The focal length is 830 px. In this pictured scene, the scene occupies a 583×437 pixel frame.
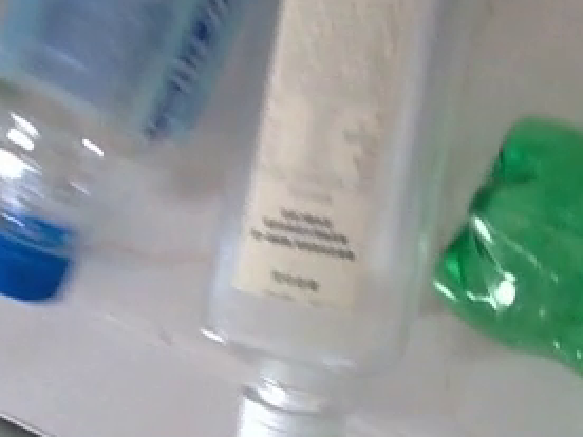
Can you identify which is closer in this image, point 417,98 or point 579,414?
point 417,98

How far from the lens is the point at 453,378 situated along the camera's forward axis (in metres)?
0.267

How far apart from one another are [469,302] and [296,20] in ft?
0.284

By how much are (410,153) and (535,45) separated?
0.226 feet

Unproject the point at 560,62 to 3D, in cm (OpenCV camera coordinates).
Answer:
(8.2, -4.8, 25.1)

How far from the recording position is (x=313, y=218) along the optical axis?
0.215m

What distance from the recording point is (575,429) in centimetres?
25.9

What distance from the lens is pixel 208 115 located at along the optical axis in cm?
28.0

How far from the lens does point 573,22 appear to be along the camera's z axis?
249 millimetres

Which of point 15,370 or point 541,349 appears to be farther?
point 15,370

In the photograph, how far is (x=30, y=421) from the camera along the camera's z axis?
0.306 metres

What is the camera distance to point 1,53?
0.776 feet

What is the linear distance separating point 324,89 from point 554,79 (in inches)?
3.28

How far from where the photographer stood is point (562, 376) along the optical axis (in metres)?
0.259

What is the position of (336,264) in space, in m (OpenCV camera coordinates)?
(0.012, 0.012, 0.215)

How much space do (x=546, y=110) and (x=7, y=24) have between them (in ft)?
0.532

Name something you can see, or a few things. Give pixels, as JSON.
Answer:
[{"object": "clear white-capped bottle", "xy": [336, 93]}]
